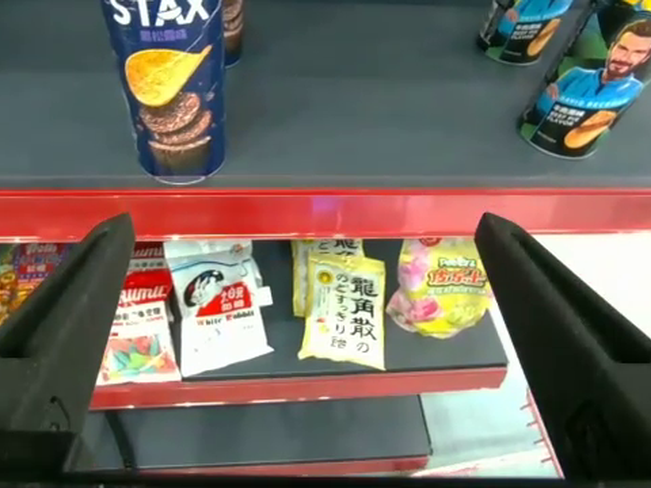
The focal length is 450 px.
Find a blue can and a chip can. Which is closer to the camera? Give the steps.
Blue can: at (166, 31), depth ≈ 23.9 cm
Chip can: at (632, 33), depth ≈ 30.5 cm
Comparison: 23.9 < 30.5
Closer: blue can
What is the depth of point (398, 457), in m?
0.996
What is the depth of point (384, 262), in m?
0.802
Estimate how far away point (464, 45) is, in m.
0.490
